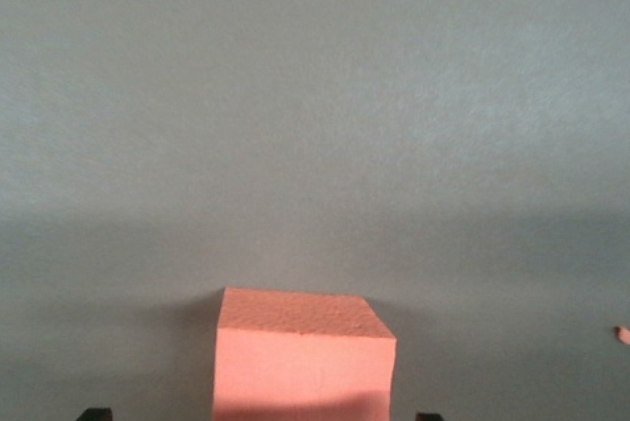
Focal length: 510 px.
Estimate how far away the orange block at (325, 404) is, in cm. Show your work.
Real size ≈ 5.6 cm
Endpoints: (213, 397), (389, 408)
Size in the image = √((389 - 213)² + (408 - 397)²) = 176 px
Depth = focal length × real size / size in the image = 510 × 5.6 / 176 = 16.2 cm
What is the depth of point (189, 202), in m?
0.210
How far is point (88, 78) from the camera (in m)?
0.201
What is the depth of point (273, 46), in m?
0.205
